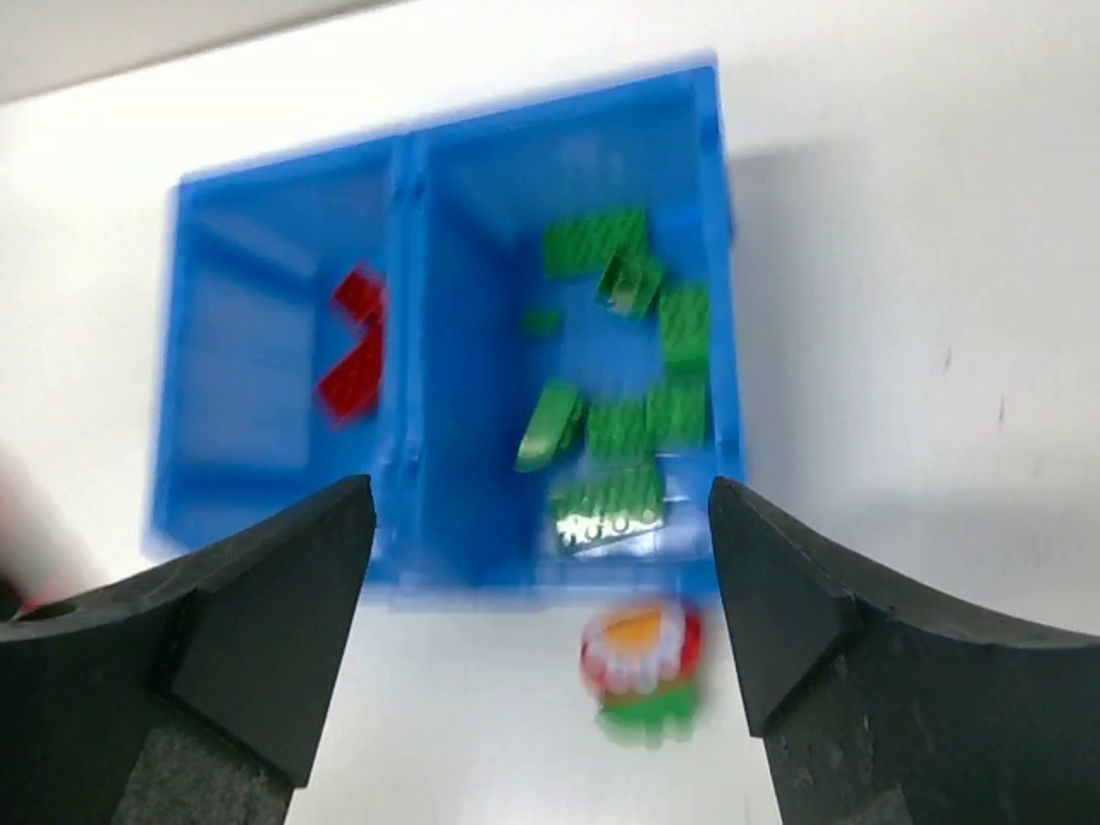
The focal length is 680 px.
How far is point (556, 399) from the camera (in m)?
0.38
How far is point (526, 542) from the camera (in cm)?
39.4
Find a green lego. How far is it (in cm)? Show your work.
Location: (684, 305)
Edges: (684, 286), (684, 370)
Size in the image = 370 - 286 = 84 px
True size ≈ 4.7 cm
Depth = focal length · true size / size in the image = 680 · 4.7 / 84 = 38.0 cm
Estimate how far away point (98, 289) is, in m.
0.54
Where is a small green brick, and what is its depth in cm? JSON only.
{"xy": [678, 399], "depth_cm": 36.3}
